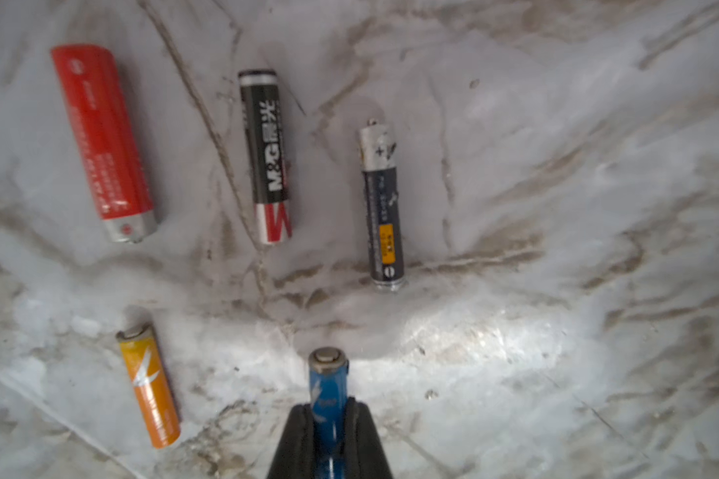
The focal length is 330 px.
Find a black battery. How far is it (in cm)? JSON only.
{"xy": [376, 143], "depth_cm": 8.3}
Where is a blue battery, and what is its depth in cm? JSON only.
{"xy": [327, 360], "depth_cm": 8.8}
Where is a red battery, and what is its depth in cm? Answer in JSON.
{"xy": [85, 63], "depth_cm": 8.2}
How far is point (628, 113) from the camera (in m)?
0.081
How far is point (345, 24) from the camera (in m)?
0.083
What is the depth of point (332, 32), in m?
0.084
